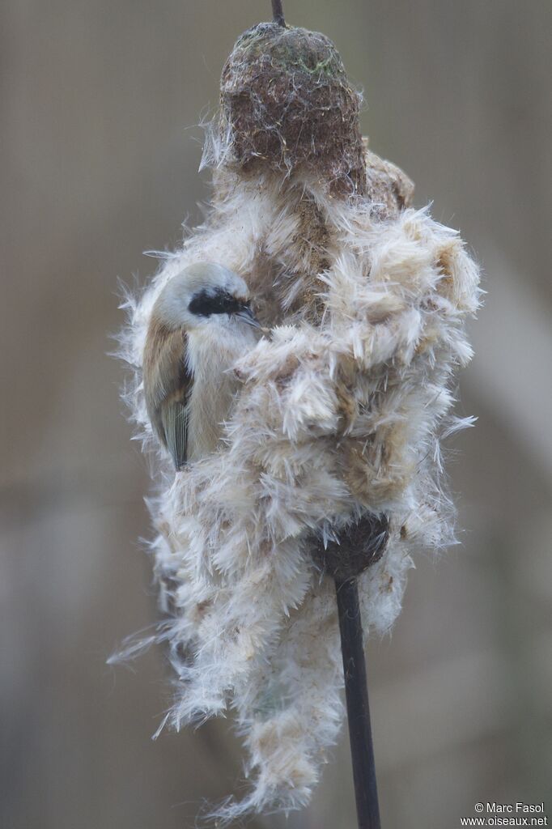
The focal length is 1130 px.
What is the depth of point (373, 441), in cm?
33.8
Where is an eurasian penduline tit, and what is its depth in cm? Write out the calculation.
Location: (195, 356)
Edges: (176, 469), (213, 262)
Span in the image = √((213 - 176)² + (469 - 262)²) = 210 px
True span ≈ 6.9 cm
Depth = focal length · true span / span in the image = 1130 · 6.9 / 210 = 37.1 cm
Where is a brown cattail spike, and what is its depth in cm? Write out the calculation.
Location: (291, 107)
Edges: (242, 36), (350, 193)
Span in the image = √((350 - 242)² + (193 - 36)²) = 191 px
True span ≈ 5.9 cm
Depth = focal length · true span / span in the image = 1130 · 5.9 / 191 = 34.9 cm
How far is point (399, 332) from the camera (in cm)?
33.1
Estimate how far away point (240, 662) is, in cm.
36.5
